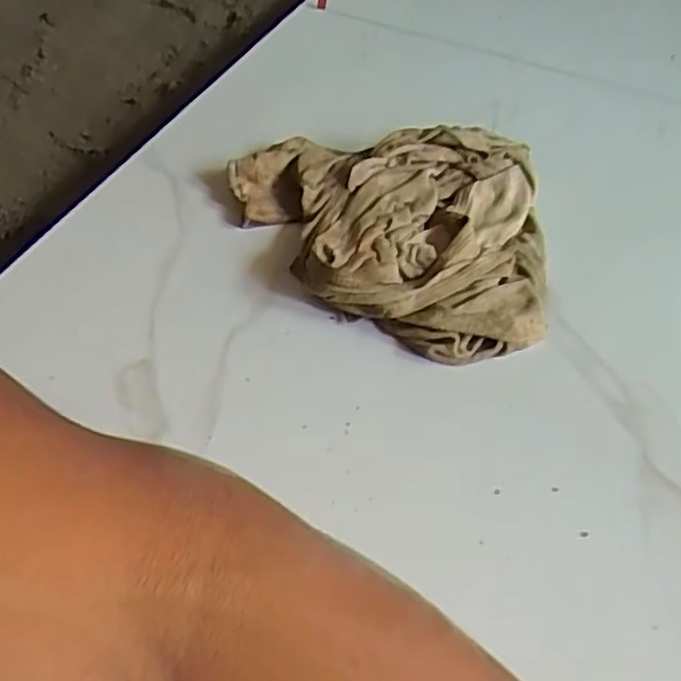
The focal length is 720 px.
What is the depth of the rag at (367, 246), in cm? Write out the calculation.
Edge pixels: (245, 224), (540, 226)
Real size ≈ 19.3 cm
Apparent size = √((540 - 245)² + (226 - 224)²) = 295 px
Distance from the camera = focal length × real size / apparent size = 720 × 19.3 / 295 = 47.1 cm
